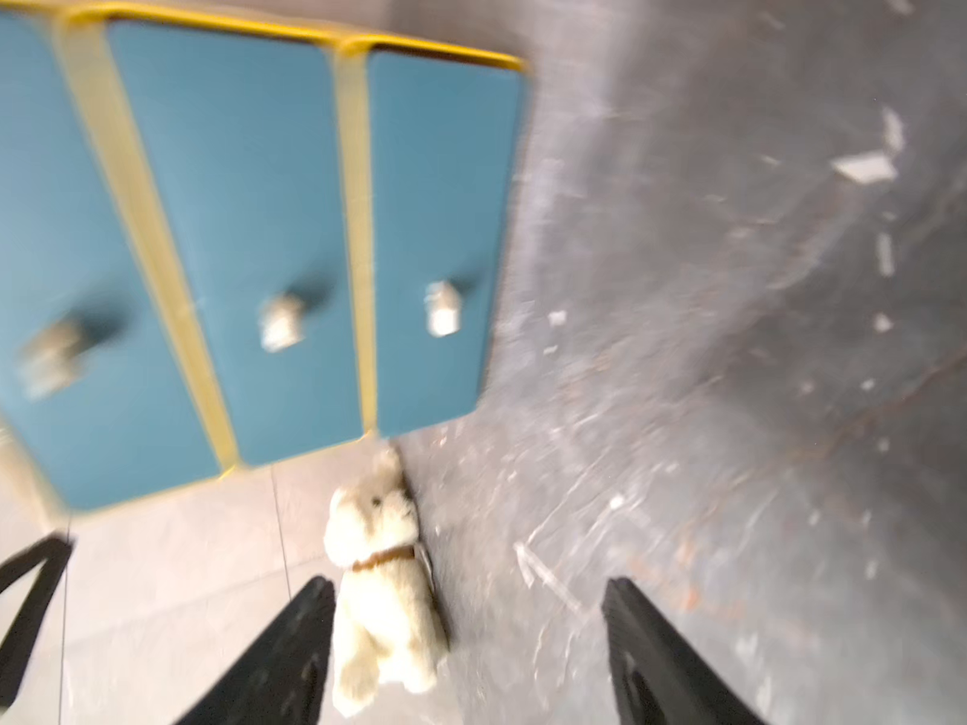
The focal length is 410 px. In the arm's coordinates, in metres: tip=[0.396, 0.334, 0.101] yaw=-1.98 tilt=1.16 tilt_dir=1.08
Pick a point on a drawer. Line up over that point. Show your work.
Drawer: pixel (22, 248)
Spot straight below the gripper: (720, 496)
Offset right in the image ≈ -0.117 m
Offset up in the image ≈ 0.065 m
Image right, in the arm's axes = (cos(yaw), sin(yaw)) = (cos(-1.98), sin(-1.98)) = (-0.398, -0.917)
Image up, in the arm's axes = (-sin(yaw), cos(yaw)) = (0.917, -0.398)
Move = offset right × image right + offset up × image up = -0.117 × (-0.398, -0.917) + 0.065 × (0.917, -0.398) = (0.106, 0.081) m
Goal = tip + move = (0.396, 0.334) + (0.106, 0.081) = (0.502, 0.415) m
Length of the move = √(0.106² + 0.081²) = 0.133 m
Already lined up (within 0.02 m)? 0.133 ≥ 0.02, so no
